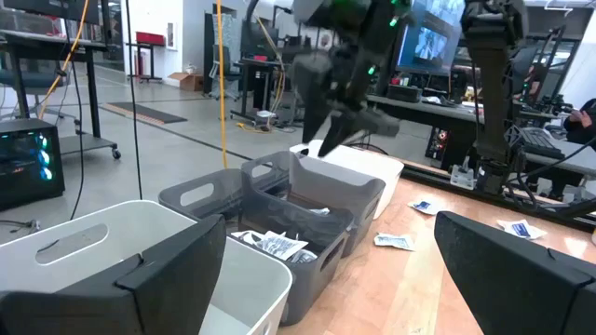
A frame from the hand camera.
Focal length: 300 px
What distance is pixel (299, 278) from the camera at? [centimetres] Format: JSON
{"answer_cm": 25.3}
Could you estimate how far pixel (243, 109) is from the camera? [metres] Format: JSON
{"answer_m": 4.122}
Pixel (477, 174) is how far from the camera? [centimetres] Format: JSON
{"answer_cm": 71.5}
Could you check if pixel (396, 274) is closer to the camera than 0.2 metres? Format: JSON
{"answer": false}
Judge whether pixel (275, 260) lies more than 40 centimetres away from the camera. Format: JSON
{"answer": false}
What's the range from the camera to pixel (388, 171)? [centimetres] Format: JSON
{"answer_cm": 54.6}
